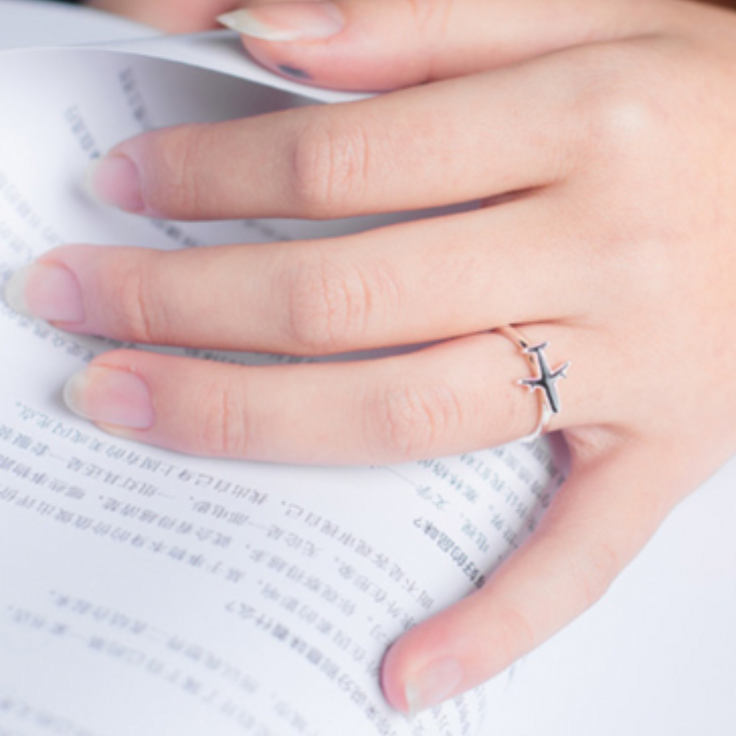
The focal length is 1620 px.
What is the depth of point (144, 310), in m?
0.264
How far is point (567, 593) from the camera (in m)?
0.255
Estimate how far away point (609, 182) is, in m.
0.271
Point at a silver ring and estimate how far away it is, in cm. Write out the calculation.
Position in the image: (538, 379)
Edge pixels: (514, 328), (548, 427)
Size in pixels = √((548 − 514)² + (427 − 328)²) = 105 px
Real size ≈ 1.7 cm
Distance = focal length × real size ÷ size in pixels = 1620 × 1.7 ÷ 105 = 26.2 cm
